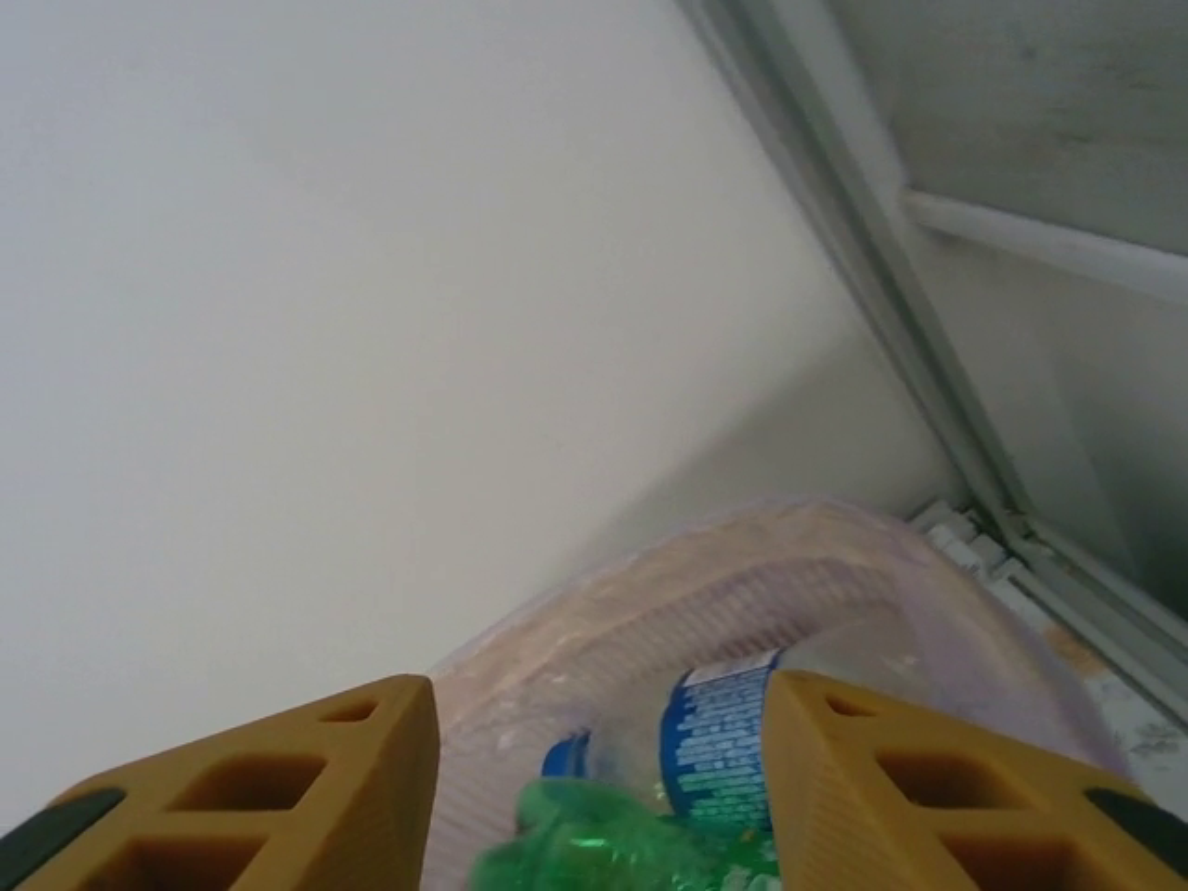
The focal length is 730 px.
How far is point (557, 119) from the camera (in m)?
0.40
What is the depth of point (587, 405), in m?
0.49
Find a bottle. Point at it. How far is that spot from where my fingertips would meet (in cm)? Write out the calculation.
Where the fingertips would meet: at (600, 710), depth ≈ 9.4 cm
Bottle: at (678, 743), depth ≈ 22.5 cm
Forward = object depth − fingertip depth = 22.5 − 9.4 = 13.1 cm
Right of the fingertips ≈ 2.5 cm
Down from the fingertips ≈ 5.8 cm
Straight-line distance = √(forward² + right² + down²) = √(13.1² + 2.5² + 5.8²) = 14.5 cm
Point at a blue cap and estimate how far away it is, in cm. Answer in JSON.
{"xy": [567, 756], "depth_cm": 27.0}
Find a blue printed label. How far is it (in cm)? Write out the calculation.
Pixel: (711, 769)
Edges: (712, 821), (721, 663)
Size in the image = √((721 − 712)² + (821 − 663)²) = 158 px
True size ≈ 4.6 cm
Distance = focal length × true size / size in the image = 730 × 4.6 / 158 = 21.3 cm
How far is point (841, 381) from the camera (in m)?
0.53
